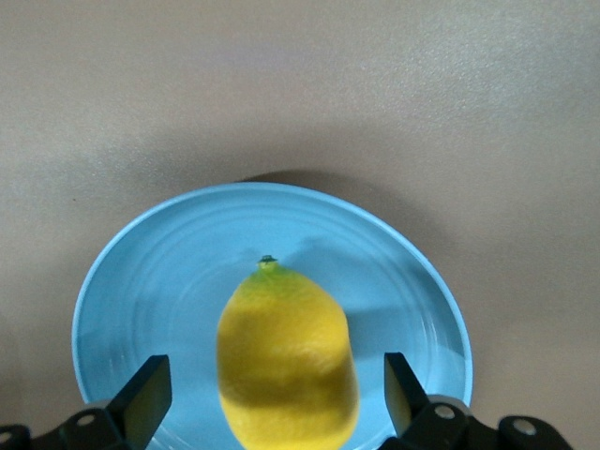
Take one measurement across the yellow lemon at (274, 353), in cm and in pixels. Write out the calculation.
True size ≈ 5.4 cm
Edge pixels: (217, 353), (352, 353)
Size in pixels = 352 - 217 = 135 px
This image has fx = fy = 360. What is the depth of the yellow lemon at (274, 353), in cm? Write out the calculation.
Depth = focal length × true size / size in pixels = 360 × 5.4 / 135 = 14.4 cm
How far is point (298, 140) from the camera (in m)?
0.17
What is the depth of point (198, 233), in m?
0.18
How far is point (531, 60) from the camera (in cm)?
15.4
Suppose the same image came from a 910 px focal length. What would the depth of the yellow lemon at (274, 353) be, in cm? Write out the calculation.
Depth = focal length × true size / size in pixels = 910 × 5.4 / 135 = 36.4 cm
